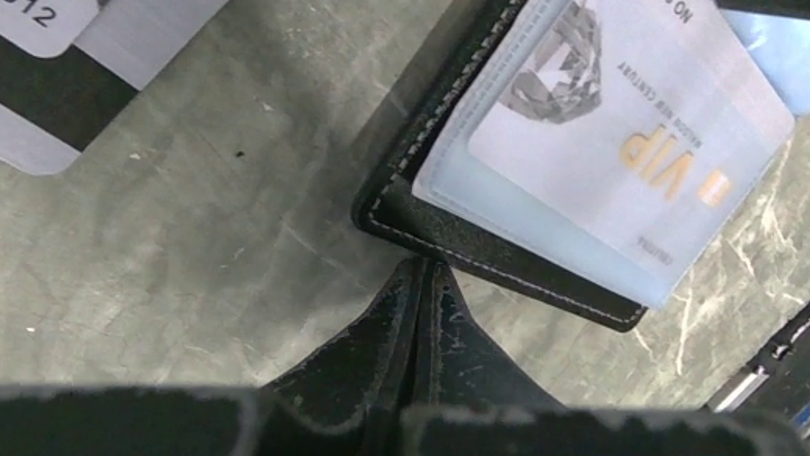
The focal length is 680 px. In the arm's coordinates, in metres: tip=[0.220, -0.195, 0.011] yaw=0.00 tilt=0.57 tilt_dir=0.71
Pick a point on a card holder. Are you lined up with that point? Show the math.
Card holder: pixel (390, 214)
Where the gripper would land: (419, 263)
Gap right in the image ≈ -0.008 m
Gap up in the image ≈ 0.018 m
Image right, in the arm's axes = (cos(yaw), sin(yaw)) = (cos(0.00), sin(0.00)) = (1.000, 0.000)
Image up, in the arm's axes = (-sin(yaw), cos(yaw)) = (0.000, 1.000)
Move = gap right · image right + gap up · image up = -0.008 · (1.000, 0.000) + 0.018 · (0.000, 1.000) = (-0.008, 0.018) m
Target = tip + move = (0.220, -0.195) + (-0.008, 0.018) = (0.212, -0.177) m
Distance to move = √((-0.008)² + 0.018²) = 0.01970 m
Lined up (within 0.02 m)? 0.01970 < 0.02, so yes
